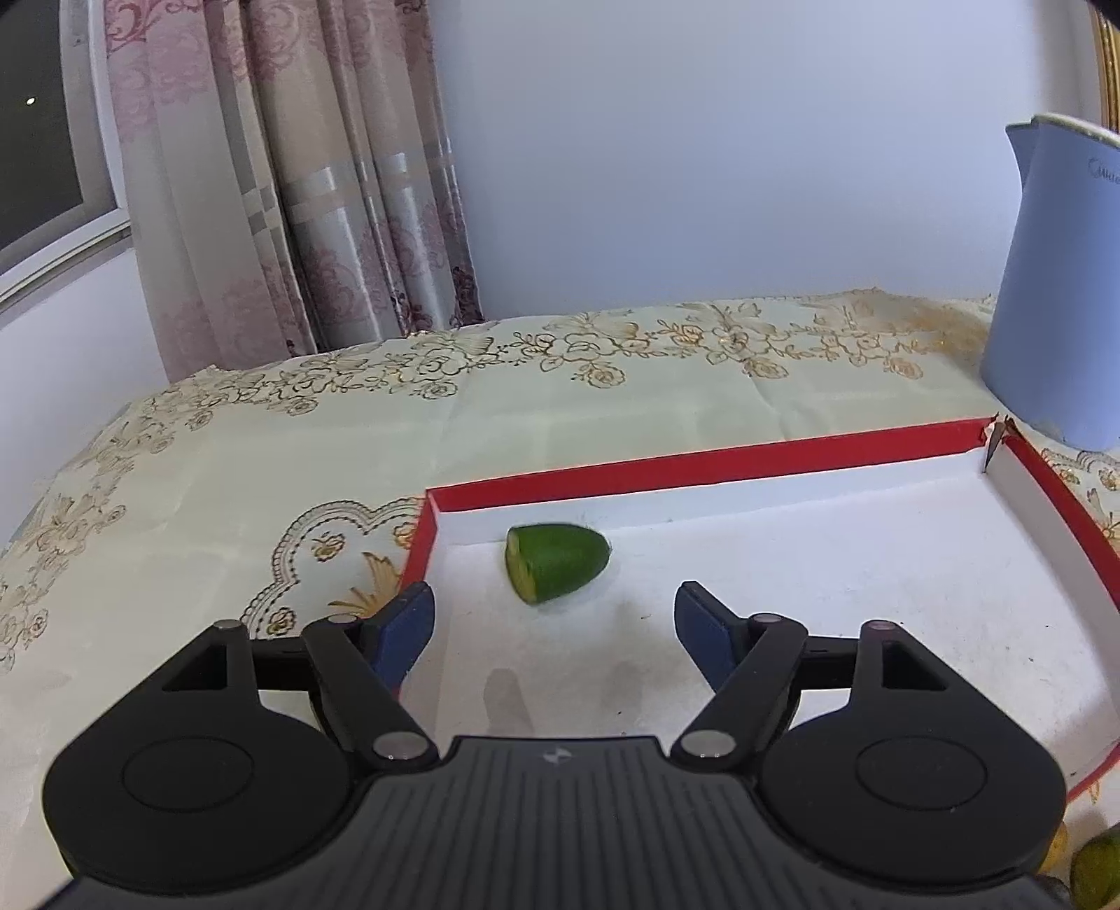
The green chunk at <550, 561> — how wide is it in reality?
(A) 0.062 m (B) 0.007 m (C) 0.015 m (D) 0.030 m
(D)
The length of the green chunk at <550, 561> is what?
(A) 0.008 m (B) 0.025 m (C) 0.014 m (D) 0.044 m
(D)
